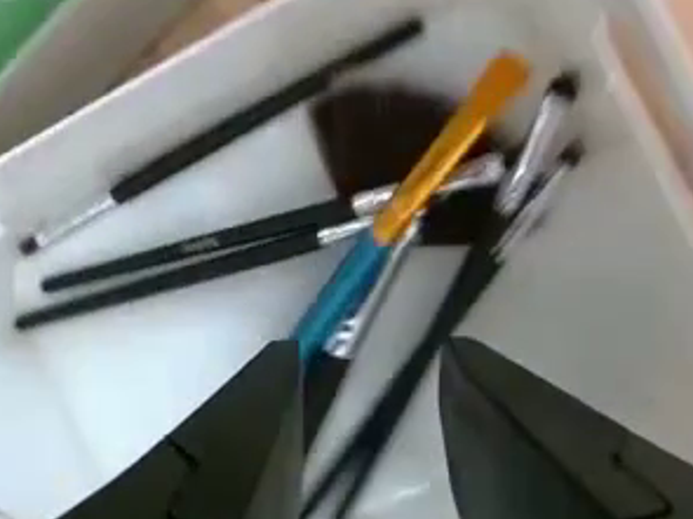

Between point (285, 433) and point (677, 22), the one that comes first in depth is point (285, 433).
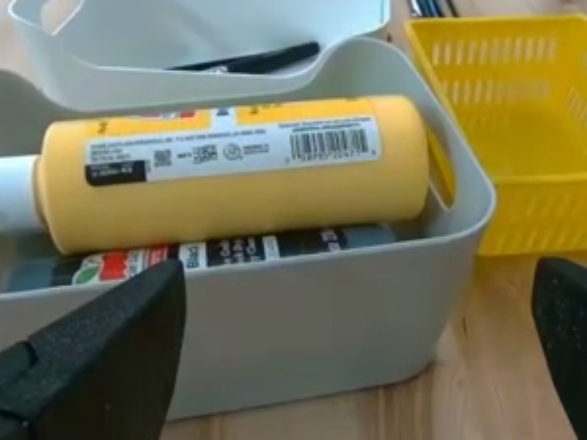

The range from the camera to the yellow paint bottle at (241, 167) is 0.22 meters.
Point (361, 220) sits 0.24 meters from the camera.
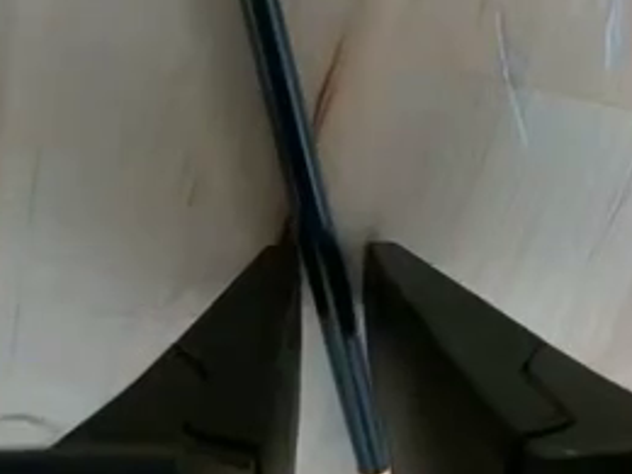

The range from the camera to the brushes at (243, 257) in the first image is 0.22 meters.
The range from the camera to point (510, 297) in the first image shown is 0.22 meters.
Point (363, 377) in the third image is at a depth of 0.12 meters.
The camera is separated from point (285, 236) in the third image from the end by 0.22 meters.
